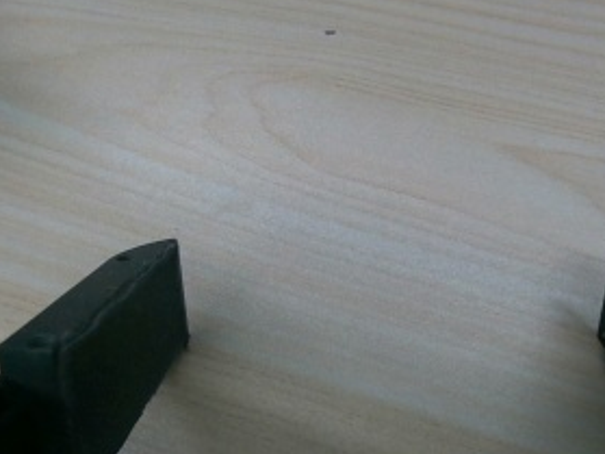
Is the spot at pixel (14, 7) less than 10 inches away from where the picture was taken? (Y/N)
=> Y
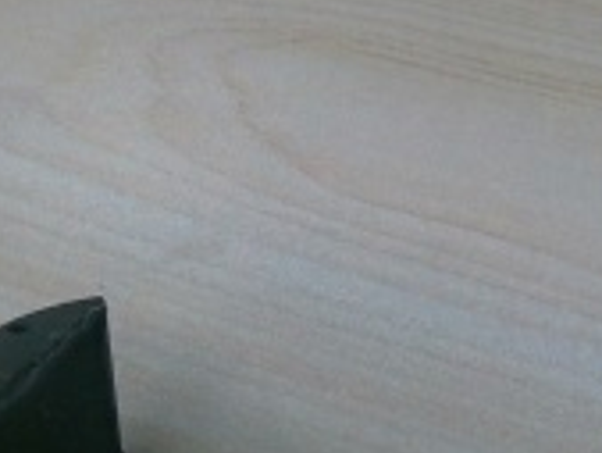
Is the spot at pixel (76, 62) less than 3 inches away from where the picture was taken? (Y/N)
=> N
